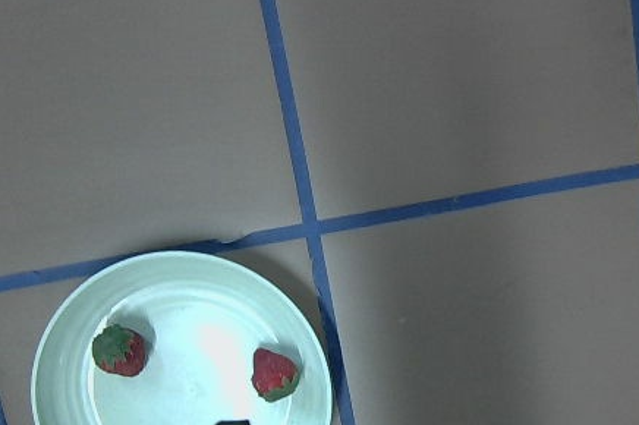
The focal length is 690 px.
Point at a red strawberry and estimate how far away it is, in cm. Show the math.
Pixel: (119, 349)
Edges: (93, 350), (145, 350)
Apparent size = 145 - 93 = 52 px
True size ~ 3.2 cm
Distance from the camera = focal length * true size / apparent size = 690 * 3.2 / 52 = 42.5 cm
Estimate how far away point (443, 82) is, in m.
0.454
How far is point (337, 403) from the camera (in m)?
0.487
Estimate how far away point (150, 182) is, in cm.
45.6
